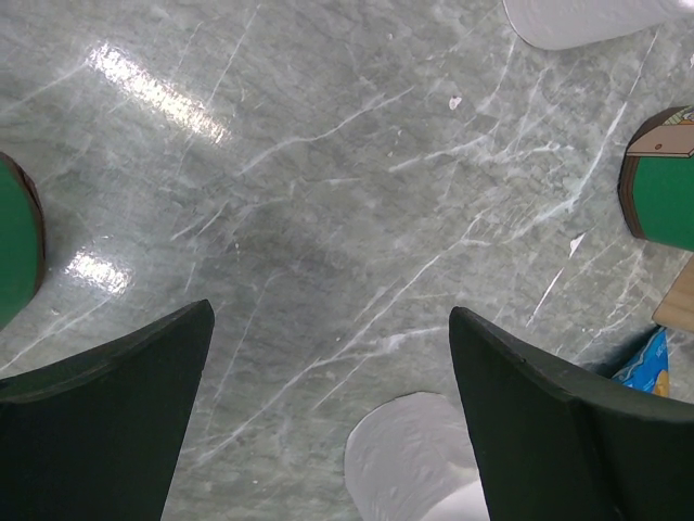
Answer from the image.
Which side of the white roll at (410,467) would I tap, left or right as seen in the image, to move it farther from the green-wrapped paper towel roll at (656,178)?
right
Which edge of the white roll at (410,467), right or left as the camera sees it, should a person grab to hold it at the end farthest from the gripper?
right
